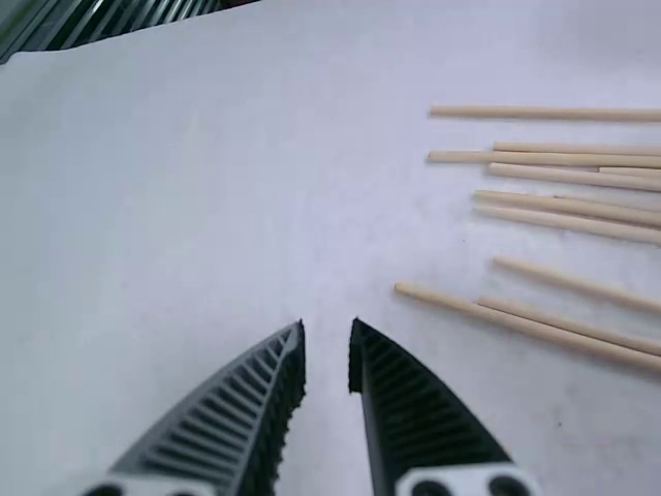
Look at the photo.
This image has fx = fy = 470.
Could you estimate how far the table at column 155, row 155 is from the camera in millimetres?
336
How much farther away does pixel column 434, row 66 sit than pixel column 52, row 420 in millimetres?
70
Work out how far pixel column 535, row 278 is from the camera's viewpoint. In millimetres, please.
208
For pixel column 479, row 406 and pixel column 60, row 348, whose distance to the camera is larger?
pixel column 60, row 348
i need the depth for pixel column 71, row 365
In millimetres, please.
252
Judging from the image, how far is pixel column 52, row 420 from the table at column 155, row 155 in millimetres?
184
